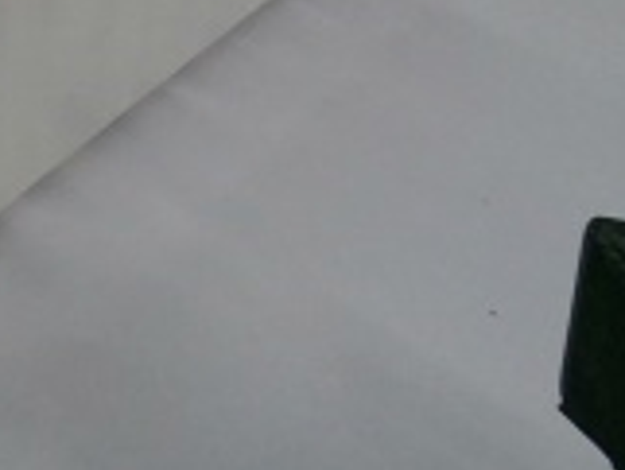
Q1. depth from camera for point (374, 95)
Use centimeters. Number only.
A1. 21.8

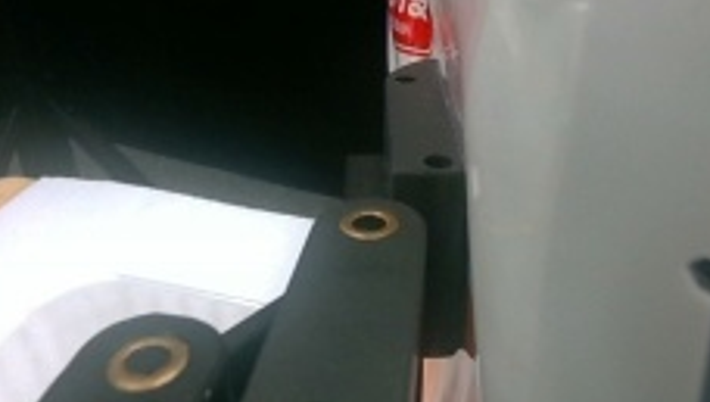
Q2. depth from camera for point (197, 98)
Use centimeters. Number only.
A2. 114.3

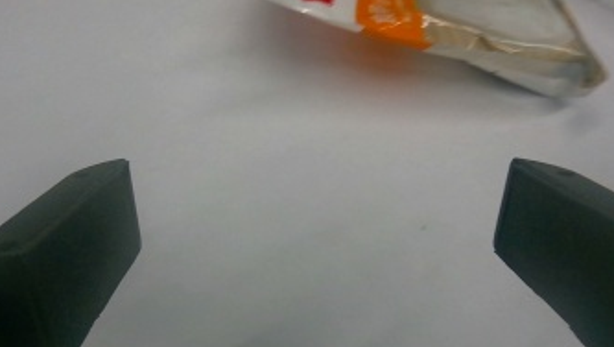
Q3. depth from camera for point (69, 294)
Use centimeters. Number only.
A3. 6.7

